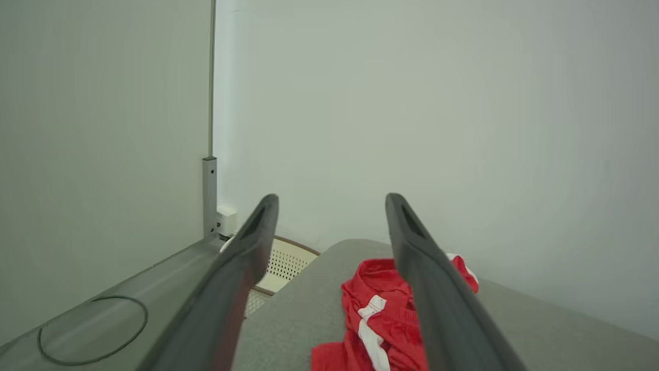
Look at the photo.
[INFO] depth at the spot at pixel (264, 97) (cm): 76.0
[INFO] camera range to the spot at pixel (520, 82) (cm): 50.6
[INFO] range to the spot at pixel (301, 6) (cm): 65.9
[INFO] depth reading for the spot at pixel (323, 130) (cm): 70.4
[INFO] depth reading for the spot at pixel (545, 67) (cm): 48.4
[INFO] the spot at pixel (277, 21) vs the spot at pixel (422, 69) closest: spot at pixel (422, 69)
